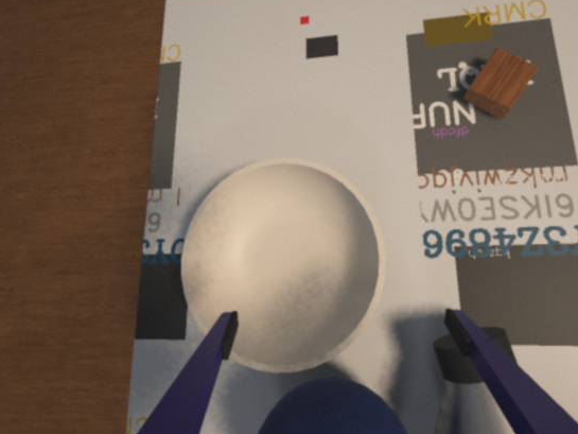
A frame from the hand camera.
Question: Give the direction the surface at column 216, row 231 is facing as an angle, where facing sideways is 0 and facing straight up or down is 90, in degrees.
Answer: around 36 degrees

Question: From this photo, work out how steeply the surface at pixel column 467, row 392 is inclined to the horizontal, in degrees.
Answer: around 47 degrees

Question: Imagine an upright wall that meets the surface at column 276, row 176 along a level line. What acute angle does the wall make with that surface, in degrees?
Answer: around 29 degrees

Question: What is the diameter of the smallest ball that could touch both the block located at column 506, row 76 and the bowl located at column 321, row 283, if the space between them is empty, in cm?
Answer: around 8.4cm

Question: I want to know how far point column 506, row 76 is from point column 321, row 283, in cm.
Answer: around 14.6cm

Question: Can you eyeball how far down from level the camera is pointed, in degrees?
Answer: around 74 degrees

